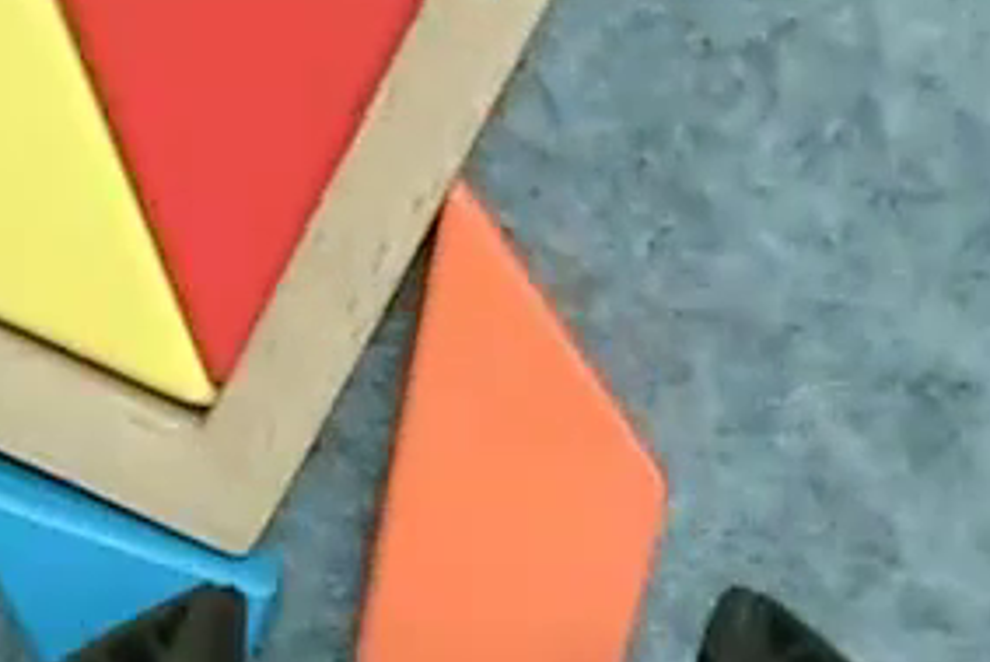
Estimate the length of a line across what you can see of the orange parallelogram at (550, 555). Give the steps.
Actual span ≈ 2.6 cm
Edges: (378, 521), (649, 576)
Span in pixels = sqrt((649 - 378)^2 + (576 - 521)^2) = 277 px
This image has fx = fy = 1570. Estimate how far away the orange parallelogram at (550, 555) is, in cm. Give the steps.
Depth = focal length * actual span / span in pixels = 1570 * 2.6 / 277 = 14.7 cm
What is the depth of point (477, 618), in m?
0.148
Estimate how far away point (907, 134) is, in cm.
14.2
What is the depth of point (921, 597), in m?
0.156
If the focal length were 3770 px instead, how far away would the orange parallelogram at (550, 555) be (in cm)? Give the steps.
Depth = focal length * actual span / span in pixels = 3770 * 2.6 / 277 = 35.4 cm
